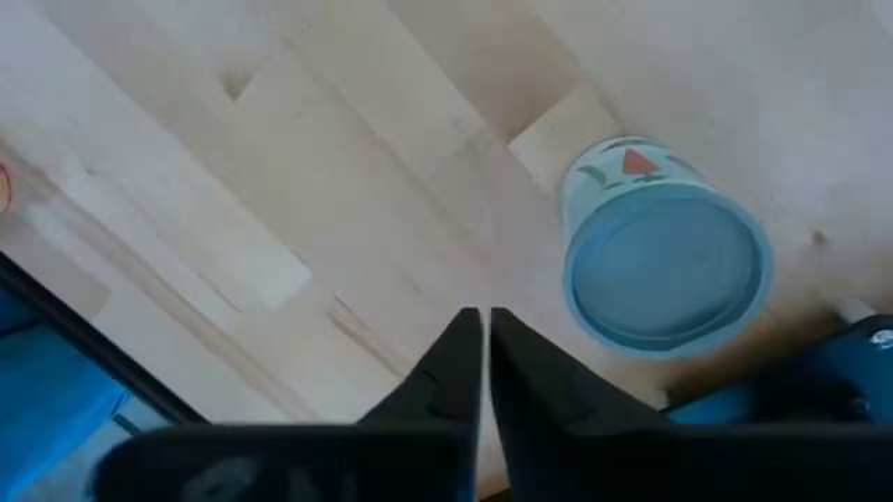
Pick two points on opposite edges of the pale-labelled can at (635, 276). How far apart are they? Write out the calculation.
Actual size ≈ 5.9 cm
Edge pixels: (590, 333), (708, 186)
Size in the image = √((708 - 590)² + (333 - 186)²) = 189 px
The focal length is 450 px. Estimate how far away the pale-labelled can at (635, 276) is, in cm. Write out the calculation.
Depth = focal length · actual size / size in the image = 450 · 5.9 / 189 = 14.0 cm
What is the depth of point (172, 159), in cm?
27.2
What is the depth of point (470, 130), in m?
0.23
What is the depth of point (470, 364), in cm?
7.2
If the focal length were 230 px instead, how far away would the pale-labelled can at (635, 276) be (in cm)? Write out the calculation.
Depth = focal length · actual size / size in the image = 230 · 5.9 / 189 = 7.2 cm
